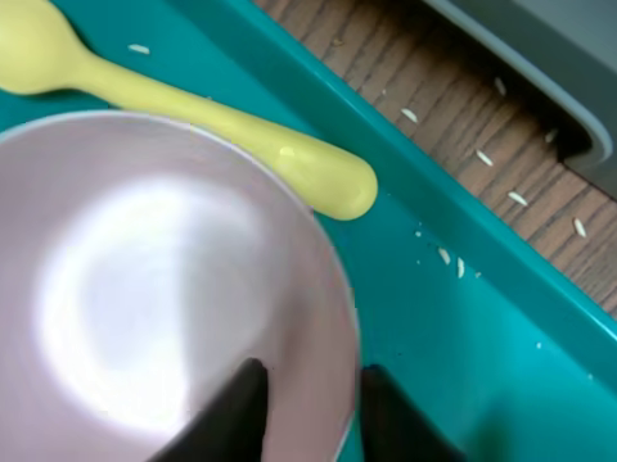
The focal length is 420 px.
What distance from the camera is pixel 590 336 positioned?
0.427 feet

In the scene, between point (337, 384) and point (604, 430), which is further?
point (604, 430)

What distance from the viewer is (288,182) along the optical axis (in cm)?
13.5

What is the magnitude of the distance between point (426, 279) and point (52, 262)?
0.389 feet

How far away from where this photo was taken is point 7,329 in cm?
12.2

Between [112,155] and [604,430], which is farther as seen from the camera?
[604,430]

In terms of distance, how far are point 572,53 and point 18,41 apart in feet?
0.517

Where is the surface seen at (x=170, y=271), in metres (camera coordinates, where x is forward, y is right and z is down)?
(0.133, -0.044, 0.013)

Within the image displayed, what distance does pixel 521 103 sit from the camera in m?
0.136

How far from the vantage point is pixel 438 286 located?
0.466ft

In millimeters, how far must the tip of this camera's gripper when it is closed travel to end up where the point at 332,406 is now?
19

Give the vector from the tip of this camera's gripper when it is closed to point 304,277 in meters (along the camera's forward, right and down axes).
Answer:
(0.030, -0.002, -0.020)

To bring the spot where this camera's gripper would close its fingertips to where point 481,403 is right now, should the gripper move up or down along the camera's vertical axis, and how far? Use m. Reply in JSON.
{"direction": "down", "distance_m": 0.027}

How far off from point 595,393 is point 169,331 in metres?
0.146

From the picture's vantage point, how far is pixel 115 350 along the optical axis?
5.27 inches

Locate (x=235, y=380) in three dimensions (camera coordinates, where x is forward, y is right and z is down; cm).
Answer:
(8.1, -1.4, 2.9)

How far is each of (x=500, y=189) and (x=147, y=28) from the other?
13.1cm

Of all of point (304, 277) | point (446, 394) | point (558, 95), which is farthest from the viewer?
point (446, 394)

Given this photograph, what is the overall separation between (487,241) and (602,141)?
0.133 feet

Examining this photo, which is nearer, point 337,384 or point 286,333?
point 337,384

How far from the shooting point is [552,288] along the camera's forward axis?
0.126m

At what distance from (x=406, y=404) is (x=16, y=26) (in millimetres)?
157

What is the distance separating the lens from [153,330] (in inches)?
5.33

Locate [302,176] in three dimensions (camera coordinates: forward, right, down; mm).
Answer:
(135, -2, -18)

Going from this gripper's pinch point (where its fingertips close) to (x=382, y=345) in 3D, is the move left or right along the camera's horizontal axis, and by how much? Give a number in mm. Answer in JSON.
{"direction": "right", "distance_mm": 25}

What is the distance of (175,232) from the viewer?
130 mm

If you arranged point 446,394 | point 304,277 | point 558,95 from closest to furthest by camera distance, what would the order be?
point 558,95 → point 304,277 → point 446,394
